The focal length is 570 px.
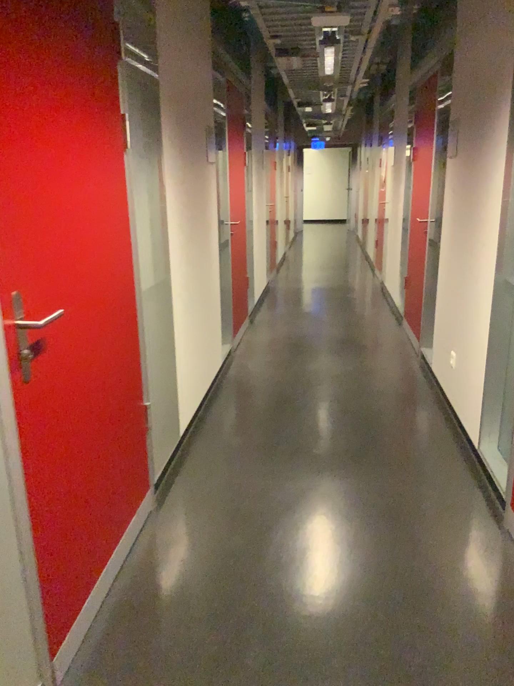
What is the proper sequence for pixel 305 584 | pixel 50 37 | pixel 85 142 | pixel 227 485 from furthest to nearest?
1. pixel 227 485
2. pixel 305 584
3. pixel 85 142
4. pixel 50 37

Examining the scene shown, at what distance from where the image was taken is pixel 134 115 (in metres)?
2.22

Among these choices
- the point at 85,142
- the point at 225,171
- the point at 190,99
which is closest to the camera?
the point at 85,142

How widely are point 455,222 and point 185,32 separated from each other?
1.79 meters

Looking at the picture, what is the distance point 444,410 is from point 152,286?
6.45 feet

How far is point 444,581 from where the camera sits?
2023 mm

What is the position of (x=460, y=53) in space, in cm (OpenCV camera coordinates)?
(102, -141, 285)

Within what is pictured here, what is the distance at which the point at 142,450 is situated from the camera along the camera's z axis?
2.40m

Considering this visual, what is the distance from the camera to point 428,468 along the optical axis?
281 centimetres

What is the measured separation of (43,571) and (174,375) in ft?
4.71

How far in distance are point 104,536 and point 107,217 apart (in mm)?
1113

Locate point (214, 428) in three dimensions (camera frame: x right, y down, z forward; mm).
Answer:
(-244, 545, 3336)

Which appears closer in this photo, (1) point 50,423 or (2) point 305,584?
(1) point 50,423

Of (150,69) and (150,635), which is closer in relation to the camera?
(150,635)

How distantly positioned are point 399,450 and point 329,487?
21.5 inches

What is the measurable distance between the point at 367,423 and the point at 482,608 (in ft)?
4.88

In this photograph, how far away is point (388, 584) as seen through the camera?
2.02m

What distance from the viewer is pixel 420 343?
4.46 m

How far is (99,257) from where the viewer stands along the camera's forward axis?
191cm

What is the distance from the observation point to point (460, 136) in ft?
9.94

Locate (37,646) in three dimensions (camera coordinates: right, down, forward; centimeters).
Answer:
(-58, 83, 152)

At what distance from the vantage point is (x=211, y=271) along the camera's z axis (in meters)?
4.09

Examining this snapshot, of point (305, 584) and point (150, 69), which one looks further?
point (150, 69)
